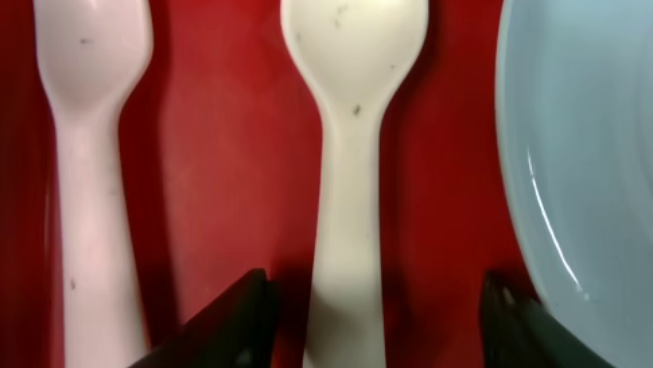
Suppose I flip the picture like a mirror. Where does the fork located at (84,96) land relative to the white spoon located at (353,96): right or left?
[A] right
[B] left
A
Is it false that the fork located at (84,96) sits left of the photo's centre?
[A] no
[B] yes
A
